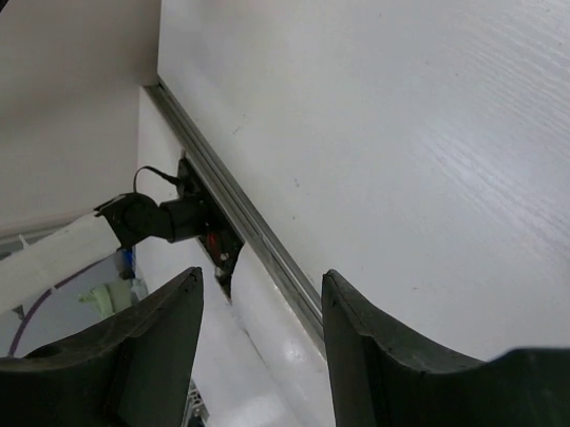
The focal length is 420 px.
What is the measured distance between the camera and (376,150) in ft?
1.091

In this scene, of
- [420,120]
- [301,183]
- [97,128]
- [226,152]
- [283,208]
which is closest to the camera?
[420,120]

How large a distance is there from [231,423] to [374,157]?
626 millimetres

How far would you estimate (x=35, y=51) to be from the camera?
62.1 cm

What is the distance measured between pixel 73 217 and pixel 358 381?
36.30 inches

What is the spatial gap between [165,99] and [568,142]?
0.623 m

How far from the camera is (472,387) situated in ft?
0.135

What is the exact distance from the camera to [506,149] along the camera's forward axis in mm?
249

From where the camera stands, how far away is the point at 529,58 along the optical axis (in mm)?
228

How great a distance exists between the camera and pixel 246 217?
0.536m

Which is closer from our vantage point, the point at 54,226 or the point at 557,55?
the point at 557,55

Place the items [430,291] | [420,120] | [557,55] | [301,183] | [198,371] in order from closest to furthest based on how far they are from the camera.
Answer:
[557,55] → [420,120] → [430,291] → [301,183] → [198,371]

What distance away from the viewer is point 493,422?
0.123ft

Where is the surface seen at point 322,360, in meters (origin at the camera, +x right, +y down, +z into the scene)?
(0.041, 0.161, 0.451)

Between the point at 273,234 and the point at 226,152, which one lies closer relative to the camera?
the point at 273,234

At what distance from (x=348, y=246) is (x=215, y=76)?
28.8cm

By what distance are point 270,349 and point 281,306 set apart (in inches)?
3.55

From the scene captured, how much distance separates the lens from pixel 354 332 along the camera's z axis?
0.087 meters

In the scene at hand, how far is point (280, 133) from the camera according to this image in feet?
1.427

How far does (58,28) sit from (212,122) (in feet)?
0.968

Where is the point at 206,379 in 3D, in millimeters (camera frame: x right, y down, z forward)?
(-158, 332, 818)

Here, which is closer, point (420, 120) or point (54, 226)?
point (420, 120)

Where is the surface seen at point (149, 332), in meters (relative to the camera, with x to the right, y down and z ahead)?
(-0.029, 0.026, 0.087)
